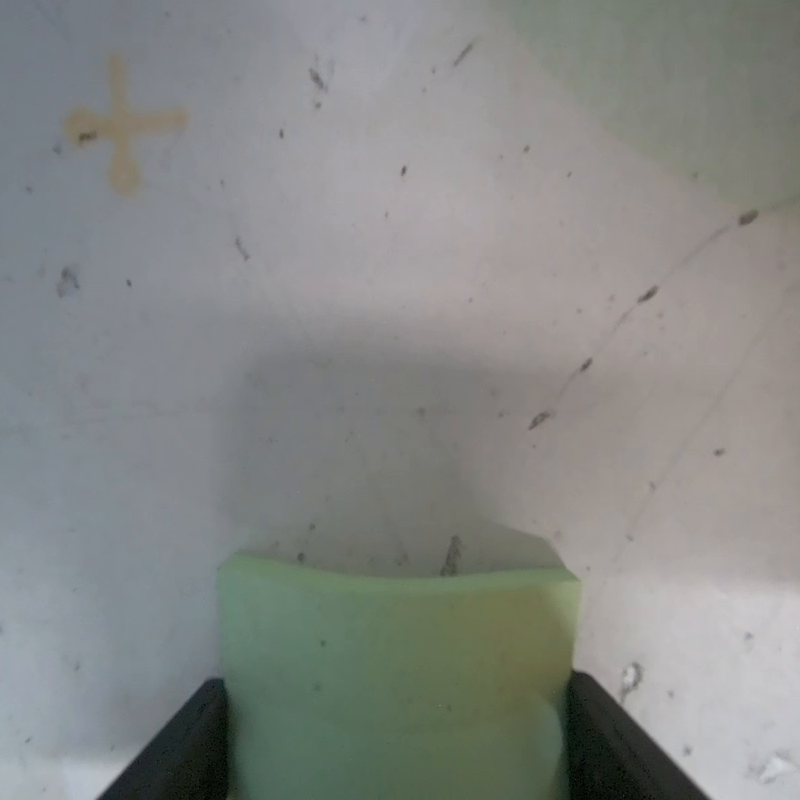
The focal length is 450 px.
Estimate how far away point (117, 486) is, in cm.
9.3
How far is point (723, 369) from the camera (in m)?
0.089
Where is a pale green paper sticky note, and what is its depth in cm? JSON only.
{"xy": [357, 721], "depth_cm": 7.5}
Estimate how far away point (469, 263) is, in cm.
8.8
